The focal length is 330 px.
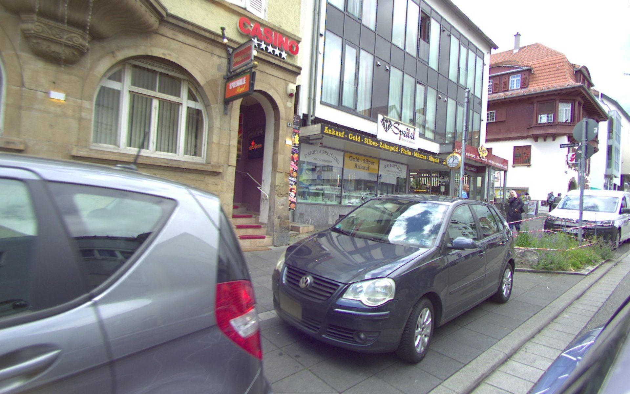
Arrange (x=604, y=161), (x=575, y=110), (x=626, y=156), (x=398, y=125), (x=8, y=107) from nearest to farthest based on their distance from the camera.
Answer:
1. (x=8, y=107)
2. (x=398, y=125)
3. (x=575, y=110)
4. (x=604, y=161)
5. (x=626, y=156)

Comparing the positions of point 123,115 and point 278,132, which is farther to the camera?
point 278,132

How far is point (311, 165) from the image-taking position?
12162 millimetres

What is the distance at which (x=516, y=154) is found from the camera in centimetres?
2746

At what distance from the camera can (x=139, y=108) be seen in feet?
20.8

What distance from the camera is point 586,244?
802cm

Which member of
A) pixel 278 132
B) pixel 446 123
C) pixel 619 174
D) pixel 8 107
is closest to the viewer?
pixel 8 107

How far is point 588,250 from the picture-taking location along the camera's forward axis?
24.6ft

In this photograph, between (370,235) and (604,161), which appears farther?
(604,161)

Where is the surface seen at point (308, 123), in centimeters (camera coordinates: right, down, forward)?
(-9, -228, 1112)

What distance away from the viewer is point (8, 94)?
4.54 metres

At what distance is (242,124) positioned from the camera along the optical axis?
29.0 ft

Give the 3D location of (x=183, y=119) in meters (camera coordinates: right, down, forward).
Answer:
(-2.68, -1.49, 6.85)

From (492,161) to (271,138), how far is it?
17.1m

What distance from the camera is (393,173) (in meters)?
15.6

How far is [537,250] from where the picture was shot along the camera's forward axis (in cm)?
663

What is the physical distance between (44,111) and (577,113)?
106 feet

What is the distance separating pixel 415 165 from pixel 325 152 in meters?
6.58

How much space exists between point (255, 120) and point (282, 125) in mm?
1444

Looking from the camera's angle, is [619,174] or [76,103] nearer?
[76,103]

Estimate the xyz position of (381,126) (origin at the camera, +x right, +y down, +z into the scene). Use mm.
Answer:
(2793, -2518, 12821)

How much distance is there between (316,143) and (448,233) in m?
8.04

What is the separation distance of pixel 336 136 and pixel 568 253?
22.4 ft
